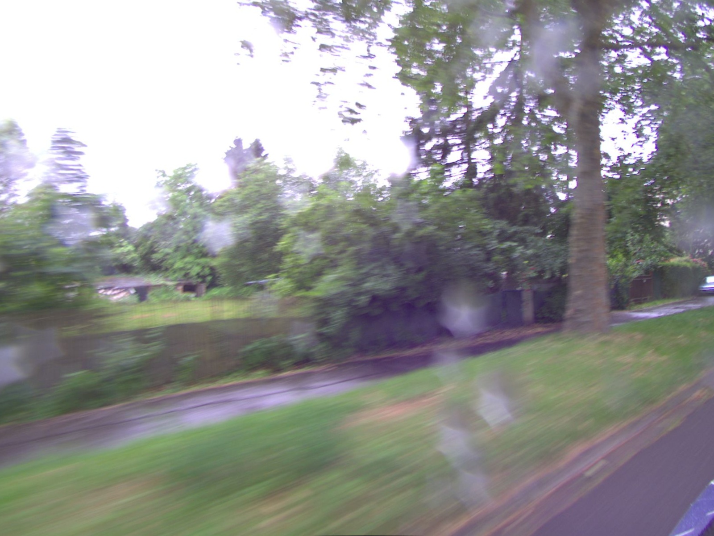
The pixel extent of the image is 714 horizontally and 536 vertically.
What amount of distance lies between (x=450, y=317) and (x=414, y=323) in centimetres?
157

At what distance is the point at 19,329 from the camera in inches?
332

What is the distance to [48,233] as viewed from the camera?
9381 millimetres

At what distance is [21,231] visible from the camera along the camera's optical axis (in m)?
8.33

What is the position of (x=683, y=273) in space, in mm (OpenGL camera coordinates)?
(23054, -371, -30654)

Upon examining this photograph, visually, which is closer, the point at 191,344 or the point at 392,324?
the point at 191,344

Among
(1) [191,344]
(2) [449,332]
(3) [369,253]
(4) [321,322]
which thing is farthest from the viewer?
(2) [449,332]

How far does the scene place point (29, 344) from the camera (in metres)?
8.42

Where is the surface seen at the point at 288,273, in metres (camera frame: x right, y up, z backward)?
(-2.50, -0.17, -16.23)

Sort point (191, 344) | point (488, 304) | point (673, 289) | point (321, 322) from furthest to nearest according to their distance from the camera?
point (673, 289) > point (488, 304) > point (321, 322) > point (191, 344)

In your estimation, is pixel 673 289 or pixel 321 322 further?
pixel 673 289

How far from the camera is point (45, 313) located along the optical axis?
28.4ft

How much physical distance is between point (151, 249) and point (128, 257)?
8.88ft

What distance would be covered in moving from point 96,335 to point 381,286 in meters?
6.71

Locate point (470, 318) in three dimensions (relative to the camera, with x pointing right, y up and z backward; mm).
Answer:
(4176, -1786, -16191)

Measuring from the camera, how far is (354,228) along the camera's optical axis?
606 inches

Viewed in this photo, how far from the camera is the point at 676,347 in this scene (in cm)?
692

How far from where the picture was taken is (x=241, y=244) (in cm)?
2461

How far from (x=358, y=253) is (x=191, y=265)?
38.2 metres

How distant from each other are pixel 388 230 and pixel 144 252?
1795 inches

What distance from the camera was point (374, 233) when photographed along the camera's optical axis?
1304cm

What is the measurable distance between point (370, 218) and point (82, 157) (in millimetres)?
7599

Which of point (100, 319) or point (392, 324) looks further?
point (392, 324)
